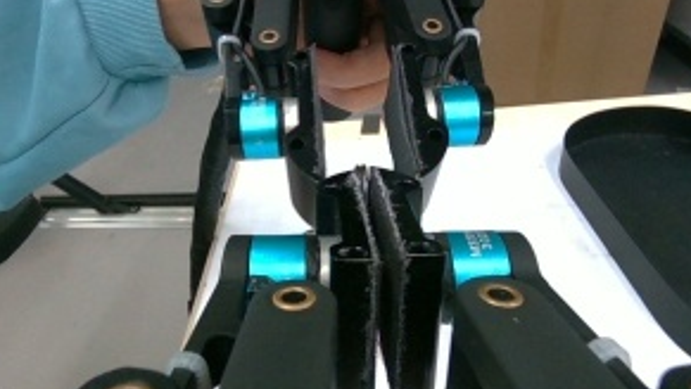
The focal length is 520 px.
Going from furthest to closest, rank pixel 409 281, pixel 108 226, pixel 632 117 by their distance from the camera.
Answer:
pixel 108 226 > pixel 632 117 > pixel 409 281

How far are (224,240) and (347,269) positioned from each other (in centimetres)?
36.1

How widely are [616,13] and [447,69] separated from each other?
1974mm

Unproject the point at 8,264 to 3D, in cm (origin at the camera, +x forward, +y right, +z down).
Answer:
(157.6, -108.2, 22.5)

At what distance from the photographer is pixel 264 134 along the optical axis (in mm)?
150

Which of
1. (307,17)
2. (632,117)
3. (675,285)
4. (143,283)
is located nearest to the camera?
(307,17)

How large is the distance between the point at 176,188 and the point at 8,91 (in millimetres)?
1598

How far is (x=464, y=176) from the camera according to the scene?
47.5 cm

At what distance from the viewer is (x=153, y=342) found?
4.189ft

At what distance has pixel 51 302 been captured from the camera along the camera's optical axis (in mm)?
1421

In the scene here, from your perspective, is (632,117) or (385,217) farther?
(632,117)

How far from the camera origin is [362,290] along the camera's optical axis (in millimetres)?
83

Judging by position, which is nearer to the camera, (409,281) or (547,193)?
(409,281)

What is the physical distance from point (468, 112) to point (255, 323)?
0.355 ft

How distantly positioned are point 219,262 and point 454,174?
0.225m

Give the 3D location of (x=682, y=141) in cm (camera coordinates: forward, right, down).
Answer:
(49.2, 30.7, -4.9)

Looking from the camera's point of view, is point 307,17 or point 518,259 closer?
point 518,259

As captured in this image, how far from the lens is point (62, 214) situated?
1.782 meters

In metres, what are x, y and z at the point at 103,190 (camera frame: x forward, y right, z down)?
(1.839, -0.892, -0.013)

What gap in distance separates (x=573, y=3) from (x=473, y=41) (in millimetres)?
1895

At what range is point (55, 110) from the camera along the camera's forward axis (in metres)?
0.277

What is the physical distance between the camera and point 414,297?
0.273ft

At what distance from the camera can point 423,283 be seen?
83 mm
